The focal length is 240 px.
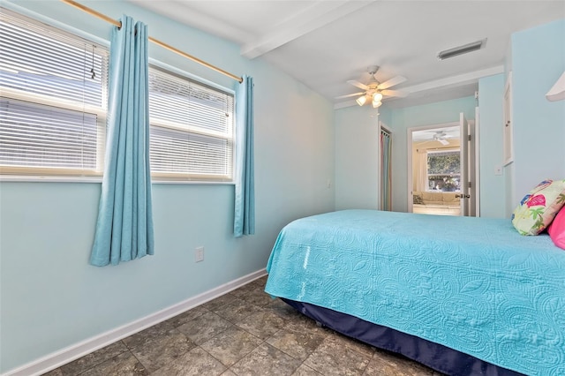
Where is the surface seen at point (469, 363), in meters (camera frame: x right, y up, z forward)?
(0.94, -0.88, 1.20)

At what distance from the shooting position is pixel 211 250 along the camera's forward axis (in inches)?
86.8

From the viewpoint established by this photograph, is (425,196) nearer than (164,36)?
No

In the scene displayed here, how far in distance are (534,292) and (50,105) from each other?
2653mm

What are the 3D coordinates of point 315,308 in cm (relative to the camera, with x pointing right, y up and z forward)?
(24, -86, 171)

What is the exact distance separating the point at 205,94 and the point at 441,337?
2443 mm

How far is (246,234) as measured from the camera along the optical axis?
92.4 inches

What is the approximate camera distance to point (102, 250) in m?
1.47

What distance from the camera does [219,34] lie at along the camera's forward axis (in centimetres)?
222

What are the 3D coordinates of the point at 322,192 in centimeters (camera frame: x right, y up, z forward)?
(64, -8, 377)

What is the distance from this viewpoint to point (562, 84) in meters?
1.22

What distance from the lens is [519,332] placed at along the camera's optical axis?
3.51 feet

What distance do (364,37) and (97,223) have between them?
265 cm

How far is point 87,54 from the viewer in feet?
4.98

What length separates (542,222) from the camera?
1.28 metres

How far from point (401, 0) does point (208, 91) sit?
1.72 meters

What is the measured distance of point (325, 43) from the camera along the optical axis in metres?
2.38

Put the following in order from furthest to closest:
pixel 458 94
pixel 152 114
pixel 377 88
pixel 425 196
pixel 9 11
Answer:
1. pixel 425 196
2. pixel 458 94
3. pixel 377 88
4. pixel 152 114
5. pixel 9 11

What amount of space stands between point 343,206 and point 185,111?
9.49 feet

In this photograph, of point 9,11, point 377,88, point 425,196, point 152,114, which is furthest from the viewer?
point 425,196

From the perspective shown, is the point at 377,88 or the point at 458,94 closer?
the point at 377,88

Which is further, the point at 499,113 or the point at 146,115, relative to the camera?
the point at 499,113

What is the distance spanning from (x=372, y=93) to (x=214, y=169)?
206cm
